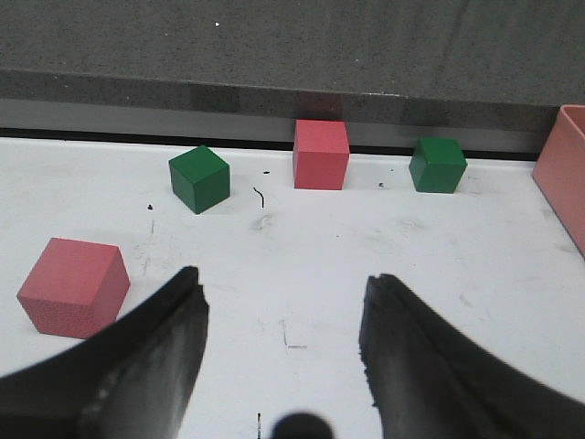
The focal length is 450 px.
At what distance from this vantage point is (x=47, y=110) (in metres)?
0.546

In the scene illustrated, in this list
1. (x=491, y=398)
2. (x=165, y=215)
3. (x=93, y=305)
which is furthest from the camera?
(x=165, y=215)

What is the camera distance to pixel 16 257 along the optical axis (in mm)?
442

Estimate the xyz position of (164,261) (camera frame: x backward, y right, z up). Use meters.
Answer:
(-0.454, -0.131, -0.063)

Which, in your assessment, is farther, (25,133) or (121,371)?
(25,133)

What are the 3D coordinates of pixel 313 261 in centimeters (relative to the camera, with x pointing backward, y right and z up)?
(-47.1, 2.1, -6.5)

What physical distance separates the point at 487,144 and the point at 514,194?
7.8 cm

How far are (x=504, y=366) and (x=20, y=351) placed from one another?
411 mm

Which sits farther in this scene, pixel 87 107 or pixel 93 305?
pixel 87 107

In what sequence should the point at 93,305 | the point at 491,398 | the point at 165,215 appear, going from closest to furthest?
the point at 491,398
the point at 93,305
the point at 165,215

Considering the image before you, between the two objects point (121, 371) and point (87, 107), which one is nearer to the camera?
point (121, 371)

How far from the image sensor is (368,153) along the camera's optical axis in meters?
0.608

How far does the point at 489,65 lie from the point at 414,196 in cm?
21.9

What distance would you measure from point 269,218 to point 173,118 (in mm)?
181

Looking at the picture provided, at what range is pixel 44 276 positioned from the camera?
364 mm

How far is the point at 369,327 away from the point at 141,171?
1.564ft

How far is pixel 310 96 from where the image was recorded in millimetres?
535

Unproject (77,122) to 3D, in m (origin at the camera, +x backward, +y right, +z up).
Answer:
(-0.563, -0.269, 0.096)

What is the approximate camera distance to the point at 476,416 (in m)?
0.067

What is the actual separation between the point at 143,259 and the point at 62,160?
0.188m

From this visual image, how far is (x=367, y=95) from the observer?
1.759ft

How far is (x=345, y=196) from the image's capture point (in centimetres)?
54.4

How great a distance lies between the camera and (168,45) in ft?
1.873
